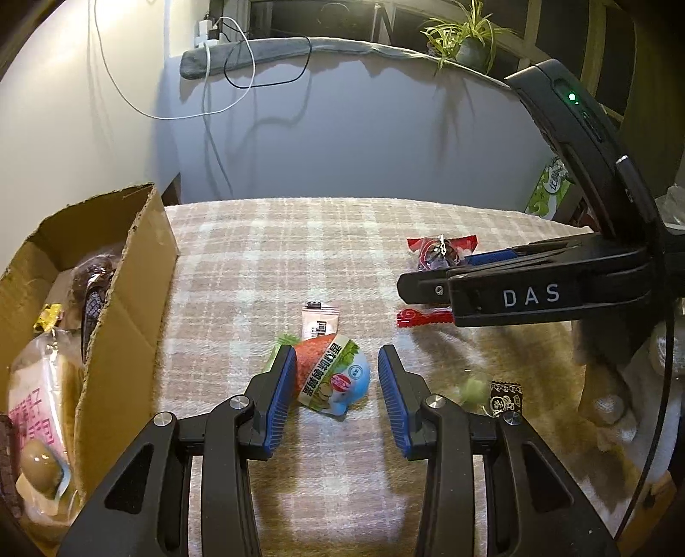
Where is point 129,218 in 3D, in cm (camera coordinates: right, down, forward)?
(-16.2, -5.2, 15.3)

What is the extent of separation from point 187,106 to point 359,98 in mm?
409

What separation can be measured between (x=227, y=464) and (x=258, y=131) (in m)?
0.654

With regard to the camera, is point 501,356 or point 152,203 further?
point 501,356

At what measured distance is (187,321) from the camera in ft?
0.483

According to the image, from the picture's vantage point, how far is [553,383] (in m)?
0.136

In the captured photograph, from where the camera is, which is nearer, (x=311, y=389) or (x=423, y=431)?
(x=423, y=431)

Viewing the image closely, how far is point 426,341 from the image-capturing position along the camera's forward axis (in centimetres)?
15.5

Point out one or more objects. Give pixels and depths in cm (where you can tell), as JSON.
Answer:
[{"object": "pink-labelled bread bag", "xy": [36, 411]}, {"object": "cardboard box", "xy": [128, 300], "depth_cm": 9.8}, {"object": "green candy", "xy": [471, 390], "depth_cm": 12.7}, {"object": "black patterned candy", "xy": [507, 396], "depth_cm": 12.4}, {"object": "small white sachet", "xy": [319, 325], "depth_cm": 15.1}, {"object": "plant", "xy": [466, 38]}]

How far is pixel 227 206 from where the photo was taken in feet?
0.750

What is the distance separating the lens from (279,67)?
421 millimetres

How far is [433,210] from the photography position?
0.846 feet

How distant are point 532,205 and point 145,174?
44.72 inches

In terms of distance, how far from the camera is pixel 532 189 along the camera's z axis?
70.7cm

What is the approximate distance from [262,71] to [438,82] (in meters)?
0.413

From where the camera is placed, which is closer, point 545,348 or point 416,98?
point 545,348

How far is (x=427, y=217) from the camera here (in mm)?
248

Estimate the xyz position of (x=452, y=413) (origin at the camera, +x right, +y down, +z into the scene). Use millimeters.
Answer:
(36, 40, 69)
